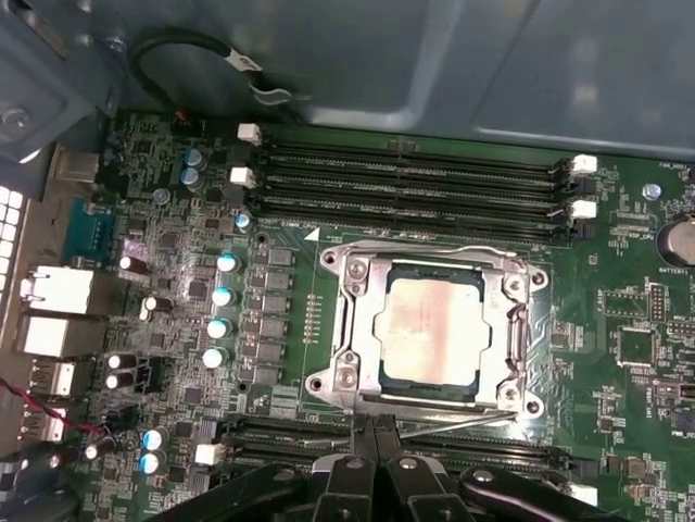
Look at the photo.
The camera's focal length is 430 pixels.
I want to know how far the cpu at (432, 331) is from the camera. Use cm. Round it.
approx. 18 centimetres

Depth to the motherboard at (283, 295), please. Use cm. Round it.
approx. 19 centimetres

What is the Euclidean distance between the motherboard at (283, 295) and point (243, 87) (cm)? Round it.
approx. 9 centimetres

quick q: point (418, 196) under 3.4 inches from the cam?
no

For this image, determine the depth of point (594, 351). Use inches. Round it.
approx. 7 inches

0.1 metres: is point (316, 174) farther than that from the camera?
yes

